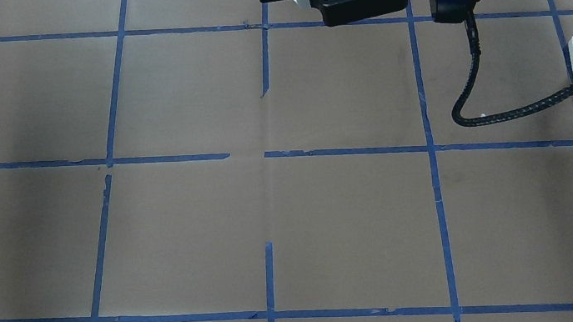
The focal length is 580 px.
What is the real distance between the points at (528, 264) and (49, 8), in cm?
87.5
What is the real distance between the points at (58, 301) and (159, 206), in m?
0.190
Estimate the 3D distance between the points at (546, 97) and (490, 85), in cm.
8.4
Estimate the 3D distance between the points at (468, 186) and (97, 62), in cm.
62.0
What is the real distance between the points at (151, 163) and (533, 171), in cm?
56.6
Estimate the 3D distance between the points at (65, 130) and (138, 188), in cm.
16.3
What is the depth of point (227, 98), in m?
0.928
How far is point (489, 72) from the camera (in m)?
0.916
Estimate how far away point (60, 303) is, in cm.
80.5
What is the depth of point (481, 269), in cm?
79.8
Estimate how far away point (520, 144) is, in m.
0.868
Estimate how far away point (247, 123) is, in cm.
90.8
